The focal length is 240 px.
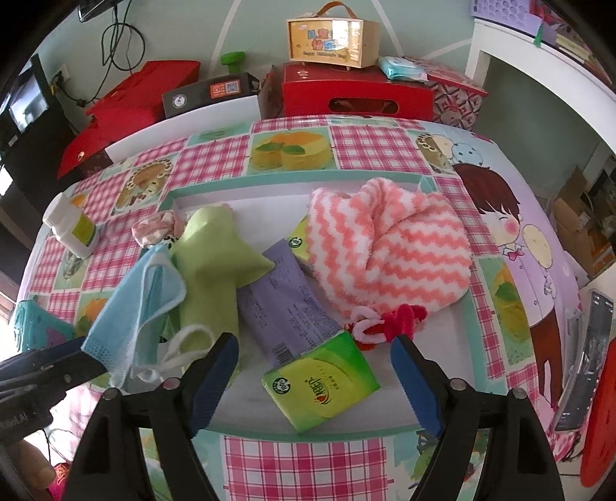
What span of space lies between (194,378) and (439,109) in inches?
27.27

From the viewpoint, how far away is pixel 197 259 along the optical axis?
12.7 cm

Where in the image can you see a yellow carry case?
[332,39]

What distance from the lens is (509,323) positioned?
16.8 cm

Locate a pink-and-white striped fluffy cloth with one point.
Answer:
[388, 250]

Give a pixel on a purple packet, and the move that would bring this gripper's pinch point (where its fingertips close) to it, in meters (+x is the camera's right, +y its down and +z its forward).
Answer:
(285, 305), offset (-0.021, -0.012, 0.043)

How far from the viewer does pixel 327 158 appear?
281 millimetres

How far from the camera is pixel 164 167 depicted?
304 mm

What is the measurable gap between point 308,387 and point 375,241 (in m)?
0.114

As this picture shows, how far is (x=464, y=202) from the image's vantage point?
0.800ft

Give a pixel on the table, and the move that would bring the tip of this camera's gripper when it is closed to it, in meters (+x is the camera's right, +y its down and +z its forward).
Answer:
(292, 458), offset (-0.016, 0.102, 0.006)

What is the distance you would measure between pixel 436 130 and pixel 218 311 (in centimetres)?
42.9

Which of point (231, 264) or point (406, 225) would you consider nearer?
point (231, 264)

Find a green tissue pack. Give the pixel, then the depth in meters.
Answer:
(320, 381), 0.135 meters

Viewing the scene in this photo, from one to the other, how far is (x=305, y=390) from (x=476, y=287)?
0.601 ft

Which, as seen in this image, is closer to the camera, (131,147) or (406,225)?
(406,225)

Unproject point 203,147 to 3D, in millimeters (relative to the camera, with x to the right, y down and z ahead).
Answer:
(-175, -201, 315)

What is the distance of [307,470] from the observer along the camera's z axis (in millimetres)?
129

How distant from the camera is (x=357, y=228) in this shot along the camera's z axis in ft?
0.559

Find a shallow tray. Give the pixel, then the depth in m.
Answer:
(308, 429), 0.129 m

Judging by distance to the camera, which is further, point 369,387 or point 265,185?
point 265,185

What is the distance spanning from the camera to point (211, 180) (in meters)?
0.275

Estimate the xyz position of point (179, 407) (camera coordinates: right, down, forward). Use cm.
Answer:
(-4.5, 4.6, 6.1)
